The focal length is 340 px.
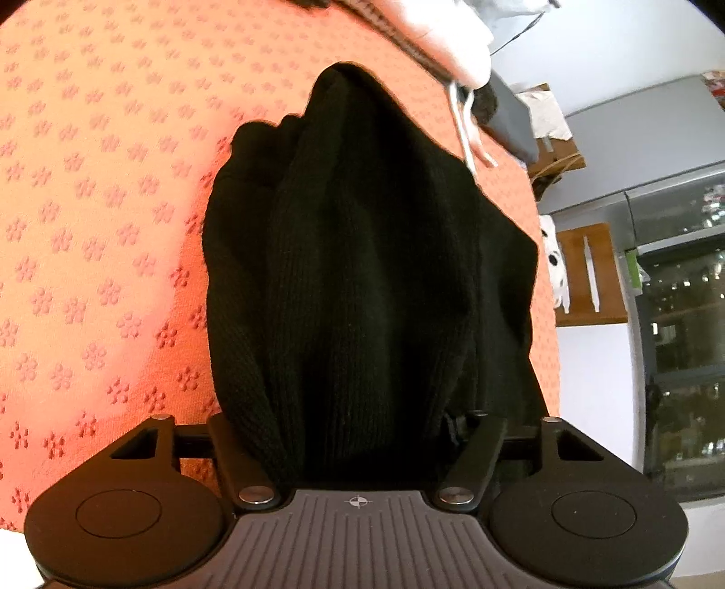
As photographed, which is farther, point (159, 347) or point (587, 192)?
point (587, 192)

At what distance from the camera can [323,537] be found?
0.160ft

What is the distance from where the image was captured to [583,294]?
3.275ft

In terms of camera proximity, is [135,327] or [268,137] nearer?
[135,327]

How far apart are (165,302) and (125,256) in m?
0.028

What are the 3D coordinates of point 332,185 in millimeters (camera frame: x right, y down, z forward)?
(-10, -47, 118)

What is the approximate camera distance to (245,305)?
0.332ft

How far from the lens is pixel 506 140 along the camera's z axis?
50.2 cm

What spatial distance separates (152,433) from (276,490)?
1.74 inches

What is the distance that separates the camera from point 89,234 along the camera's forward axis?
4.29 inches

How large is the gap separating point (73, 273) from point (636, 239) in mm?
1929

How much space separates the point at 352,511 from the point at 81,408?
114 mm

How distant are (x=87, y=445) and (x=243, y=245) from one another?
0.104 m

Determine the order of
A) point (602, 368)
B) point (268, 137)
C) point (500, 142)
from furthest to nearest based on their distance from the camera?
point (602, 368) → point (500, 142) → point (268, 137)

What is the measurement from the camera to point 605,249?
0.986m

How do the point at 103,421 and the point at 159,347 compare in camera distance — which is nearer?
the point at 103,421

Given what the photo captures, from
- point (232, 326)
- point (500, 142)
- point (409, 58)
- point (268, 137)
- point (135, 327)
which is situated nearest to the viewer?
point (232, 326)

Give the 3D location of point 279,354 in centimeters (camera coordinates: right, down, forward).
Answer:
(-2.2, 1.1, 9.3)

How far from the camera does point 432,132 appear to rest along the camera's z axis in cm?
33.8

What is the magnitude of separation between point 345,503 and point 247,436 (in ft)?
0.103

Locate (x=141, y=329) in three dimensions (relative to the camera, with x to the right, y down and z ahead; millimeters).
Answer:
(-91, 6, 121)

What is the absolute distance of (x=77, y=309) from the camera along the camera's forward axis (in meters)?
0.102

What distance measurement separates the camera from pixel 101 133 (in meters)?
0.113
